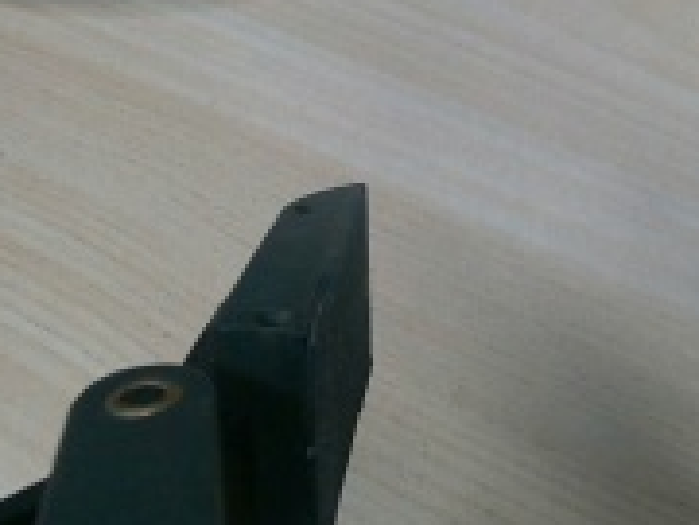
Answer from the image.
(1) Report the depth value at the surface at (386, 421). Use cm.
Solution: 13.5
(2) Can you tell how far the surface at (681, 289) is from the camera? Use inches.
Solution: 5.1
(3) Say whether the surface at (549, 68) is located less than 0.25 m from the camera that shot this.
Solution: yes
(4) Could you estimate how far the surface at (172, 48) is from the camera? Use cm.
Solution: 17.4
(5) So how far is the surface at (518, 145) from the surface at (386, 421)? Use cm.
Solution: 5.3
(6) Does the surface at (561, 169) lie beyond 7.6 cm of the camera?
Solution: yes
